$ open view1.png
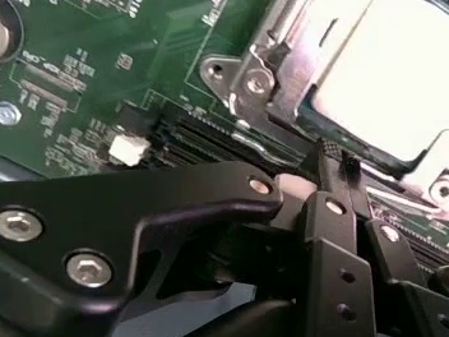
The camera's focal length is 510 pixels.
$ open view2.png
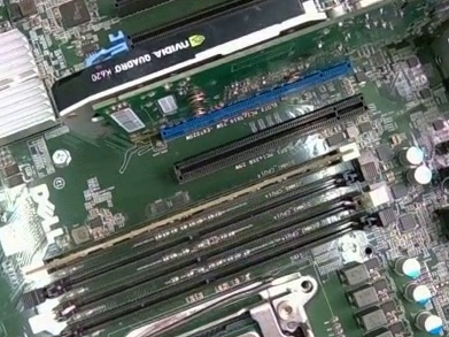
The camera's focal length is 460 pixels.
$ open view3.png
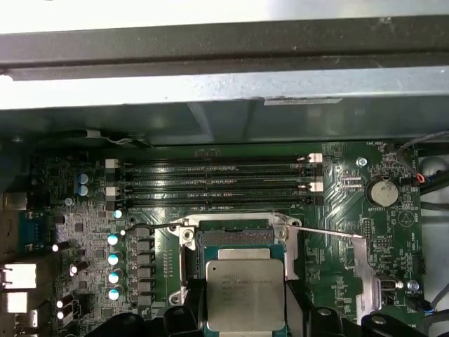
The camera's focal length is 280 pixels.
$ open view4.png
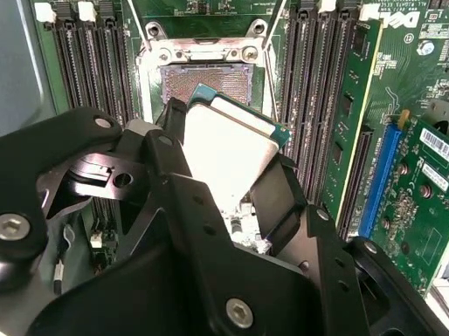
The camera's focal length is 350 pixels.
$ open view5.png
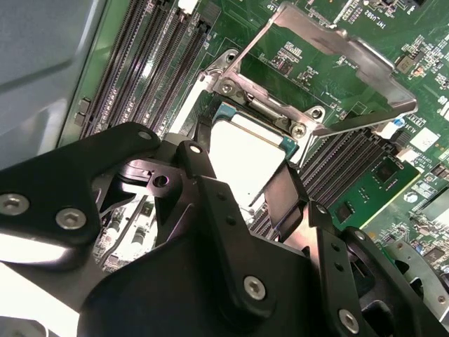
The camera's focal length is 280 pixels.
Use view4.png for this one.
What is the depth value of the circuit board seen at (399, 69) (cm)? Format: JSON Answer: {"answer_cm": 20.1}
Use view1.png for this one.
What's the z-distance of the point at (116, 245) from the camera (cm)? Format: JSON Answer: {"answer_cm": 8.1}
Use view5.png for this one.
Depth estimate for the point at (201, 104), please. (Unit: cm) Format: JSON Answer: {"answer_cm": 15.0}
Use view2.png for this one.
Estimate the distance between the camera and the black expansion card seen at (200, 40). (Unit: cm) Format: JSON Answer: {"answer_cm": 14.0}
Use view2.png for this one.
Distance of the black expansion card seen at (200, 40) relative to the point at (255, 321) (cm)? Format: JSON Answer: {"answer_cm": 12.1}
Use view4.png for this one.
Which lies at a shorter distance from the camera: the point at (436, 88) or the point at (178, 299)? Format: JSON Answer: {"answer": "point at (178, 299)"}
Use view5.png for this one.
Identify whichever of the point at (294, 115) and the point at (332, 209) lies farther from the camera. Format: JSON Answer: {"answer": "point at (332, 209)"}
